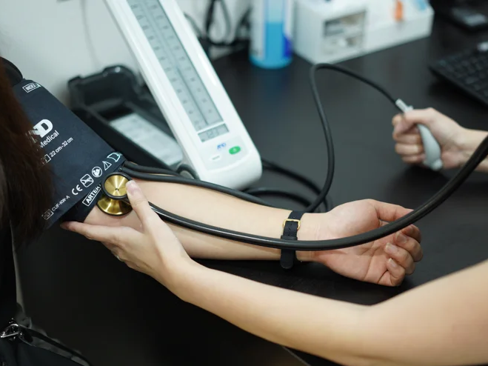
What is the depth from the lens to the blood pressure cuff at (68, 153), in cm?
74.7
